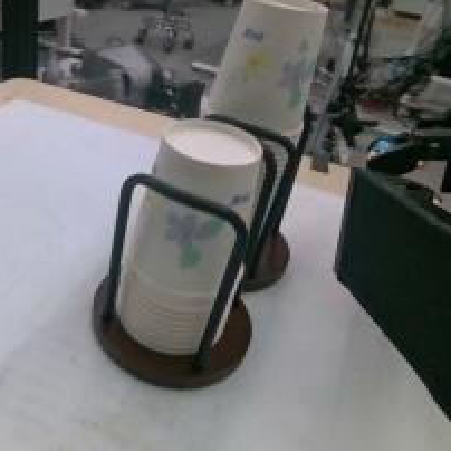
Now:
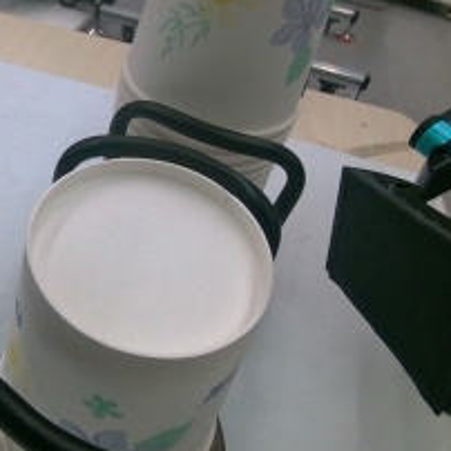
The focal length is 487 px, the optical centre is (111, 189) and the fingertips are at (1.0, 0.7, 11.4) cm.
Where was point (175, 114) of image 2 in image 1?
[230, 118]
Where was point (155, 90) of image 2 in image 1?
[221, 110]
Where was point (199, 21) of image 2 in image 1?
[243, 74]
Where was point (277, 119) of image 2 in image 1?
[285, 129]
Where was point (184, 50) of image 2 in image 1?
[235, 89]
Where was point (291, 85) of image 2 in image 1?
[291, 111]
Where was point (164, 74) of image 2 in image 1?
[225, 102]
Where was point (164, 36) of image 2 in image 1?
[226, 83]
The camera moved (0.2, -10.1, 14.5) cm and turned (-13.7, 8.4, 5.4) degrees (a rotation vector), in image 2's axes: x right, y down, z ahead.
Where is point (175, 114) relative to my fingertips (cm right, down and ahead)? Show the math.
Match in image 1: (230, 118)
Lens distortion: small
With the camera's turn undone = (230, 118) rotated by (13.7, -8.4, -5.4) degrees = (149, -13)
Shift in y = -13 - 114 = -127 px
Pixels from centre = -13 - 189 = -202 px
Depth = (focal length · move down - pixels from centre · move ahead) / shift = (487 · (-10.1) - (-202) · 14.5) / (-127) = (-4918.7 - (-2929)) / (-127) = -1989.7 / (-127) = 15.7 cm
Right of the camera = (x - centre x) · depth / focal length = (175 - 111) · 15.7 / 487 = 2.1 cm
Down from the camera = (y - centre y) · depth / focal length = (114 - 189) · 15.7 / 487 = -2.4 cm
From the fingertips = (right, down, depth) - fingertips = (2.1, -2.4, 15.7) - (1.0, 0.7, 11.4) = (1.1, -3.1, 4.3) cm
Would closing now pinch that exact spot? no
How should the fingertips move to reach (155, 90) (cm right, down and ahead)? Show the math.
Match in image 1: (221, 110)
Lens distortion: small
With the camera's turn undone = (221, 110) rotated by (13.7, -8.4, -5.4) degrees = (139, -21)
Shift in y = -21 - 90 = -111 px
Pixels from centre = -21 - 189 = -210 px
Depth = (focal length · move down - pixels from centre · move ahead) / shift = (487 · (-10.1) - (-210) · 14.5) / (-111) = (-4918.7 - (-3045)) / (-111) = -1873.7 / (-111) = 16.9 cm
Right of the camera = (x - centre x) · depth / focal length = (155 - 111) · 16.9 / 487 = 1.5 cm
Down from the camera = (y - centre y) · depth / focal length = (90 - 189) · 16.9 / 487 = -3.4 cm
From the fingertips = (right, down, depth) - fingertips = (1.5, -3.4, 16.9) - (1.0, 0.7, 11.4) = (0.5, -4.1, 5.5) cm
Would closing now pinch that exact spot? no
